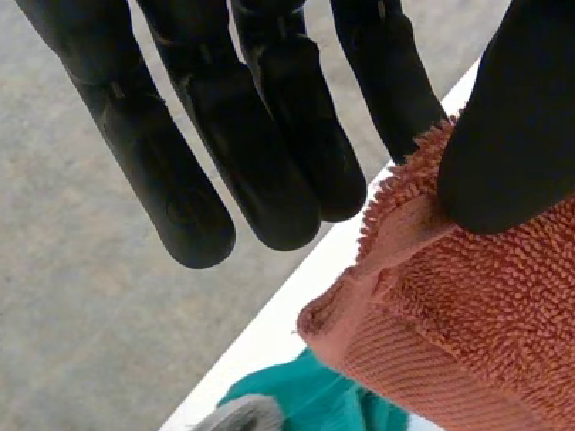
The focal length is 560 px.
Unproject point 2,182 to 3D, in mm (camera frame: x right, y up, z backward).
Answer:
(-270, 31, -562)

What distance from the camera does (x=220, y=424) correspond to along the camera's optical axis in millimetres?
316

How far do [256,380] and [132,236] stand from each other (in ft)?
0.80

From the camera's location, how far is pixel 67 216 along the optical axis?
0.58m

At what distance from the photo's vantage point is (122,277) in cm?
59.9

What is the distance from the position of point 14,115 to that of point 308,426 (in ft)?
1.37

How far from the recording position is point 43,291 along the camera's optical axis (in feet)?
1.90

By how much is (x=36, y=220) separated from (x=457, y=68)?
50.5 cm

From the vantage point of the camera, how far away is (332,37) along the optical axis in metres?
0.64

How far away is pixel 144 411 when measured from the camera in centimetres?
61.7

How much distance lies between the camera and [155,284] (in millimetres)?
609

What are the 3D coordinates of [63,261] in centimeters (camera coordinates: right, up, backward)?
(-22.4, -4.7, -58.2)

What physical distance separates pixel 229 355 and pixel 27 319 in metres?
0.20

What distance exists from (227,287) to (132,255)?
0.349 ft

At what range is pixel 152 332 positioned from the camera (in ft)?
2.01

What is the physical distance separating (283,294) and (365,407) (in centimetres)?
31.8

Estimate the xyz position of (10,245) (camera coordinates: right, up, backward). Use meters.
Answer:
(-0.267, -0.031, -0.568)

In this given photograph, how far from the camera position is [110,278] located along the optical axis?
0.60 meters
